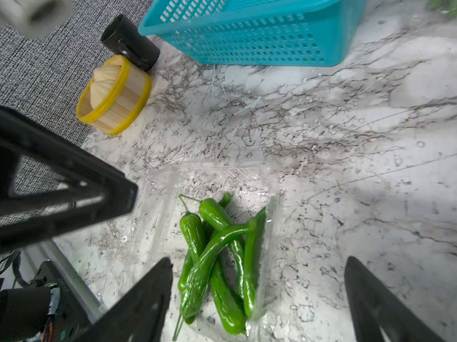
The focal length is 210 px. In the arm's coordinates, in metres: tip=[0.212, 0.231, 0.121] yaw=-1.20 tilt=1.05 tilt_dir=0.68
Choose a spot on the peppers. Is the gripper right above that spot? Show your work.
Peppers: at (205, 268)
Going straight down, the gripper lands at: (318, 274)
Offset right in the picture ≈ -0.097 m
Offset up in the picture ≈ 0.004 m
Picture right, in the arm's axes = (cos(yaw), sin(yaw)) = (cos(-1.20), sin(-1.20)) = (0.362, -0.932)
Picture up, in the arm's axes = (-sin(yaw), cos(yaw)) = (0.932, 0.362)
Move = offset right × picture right + offset up × picture up = -0.097 × (0.362, -0.932) + 0.004 × (0.932, 0.362) = (-0.031, 0.092) m
Target = tip + move = (0.212, 0.231) + (-0.031, 0.092) = (0.181, 0.323) m
Length of the move = √((-0.031)² + 0.092²) = 0.097 m
Lined up (within 0.02 m)? 0.097 ≥ 0.02, so no
